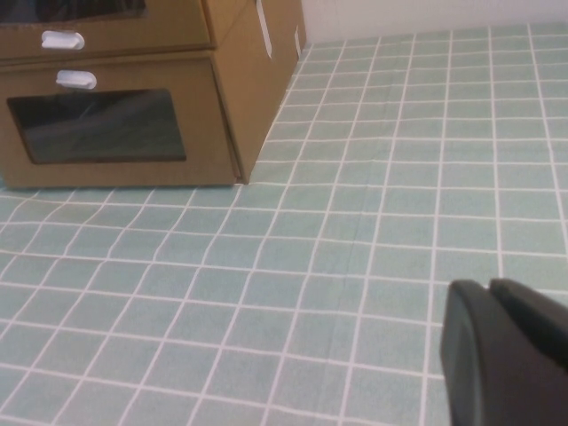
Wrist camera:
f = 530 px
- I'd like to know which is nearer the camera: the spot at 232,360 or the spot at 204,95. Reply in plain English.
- Measured from the camera, the closer of the spot at 232,360 and the spot at 204,95 is the spot at 232,360.
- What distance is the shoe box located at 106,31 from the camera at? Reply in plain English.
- Measured from the camera, the shoe box located at 106,31 is 46.3 centimeters away.
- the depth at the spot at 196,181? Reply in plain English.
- Relative to the camera, the spot at 196,181 sits at a depth of 55.3 centimeters.
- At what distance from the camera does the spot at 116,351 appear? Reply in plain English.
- The photo places the spot at 116,351 at a depth of 41.1 centimeters.
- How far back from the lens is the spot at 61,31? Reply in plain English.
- The spot at 61,31 has a depth from the camera of 47.3 centimeters.
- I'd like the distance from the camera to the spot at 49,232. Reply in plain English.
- The estimated depth of the spot at 49,232 from the camera is 54.5 centimeters.
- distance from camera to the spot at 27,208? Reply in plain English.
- The spot at 27,208 sits 58.7 centimeters from the camera.
